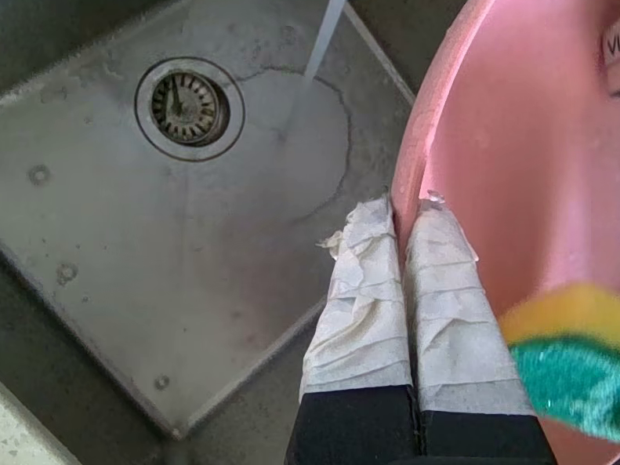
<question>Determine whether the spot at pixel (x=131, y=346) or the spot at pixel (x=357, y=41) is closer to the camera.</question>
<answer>spot at pixel (x=131, y=346)</answer>
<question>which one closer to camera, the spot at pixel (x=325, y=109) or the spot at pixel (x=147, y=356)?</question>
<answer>spot at pixel (x=147, y=356)</answer>
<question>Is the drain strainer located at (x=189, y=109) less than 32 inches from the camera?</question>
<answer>yes</answer>
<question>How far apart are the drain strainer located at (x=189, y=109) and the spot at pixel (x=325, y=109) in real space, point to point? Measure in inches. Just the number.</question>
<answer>6.3</answer>
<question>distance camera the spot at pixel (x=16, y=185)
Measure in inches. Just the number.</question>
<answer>20.8</answer>
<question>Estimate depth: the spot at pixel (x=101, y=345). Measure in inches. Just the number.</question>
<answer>20.9</answer>
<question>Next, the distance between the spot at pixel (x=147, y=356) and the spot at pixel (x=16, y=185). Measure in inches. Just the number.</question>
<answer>8.5</answer>
